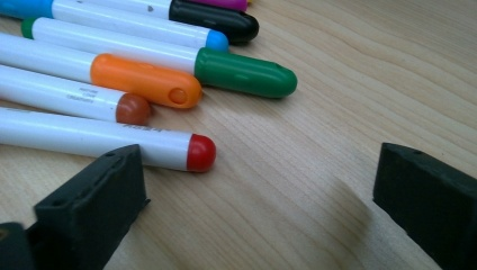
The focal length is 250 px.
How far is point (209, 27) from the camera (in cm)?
12.9
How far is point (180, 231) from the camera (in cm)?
9.1
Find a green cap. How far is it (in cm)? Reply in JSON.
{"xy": [239, 73], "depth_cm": 11.3}
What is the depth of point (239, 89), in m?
0.118
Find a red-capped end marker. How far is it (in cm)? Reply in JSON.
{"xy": [200, 155], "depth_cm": 9.4}
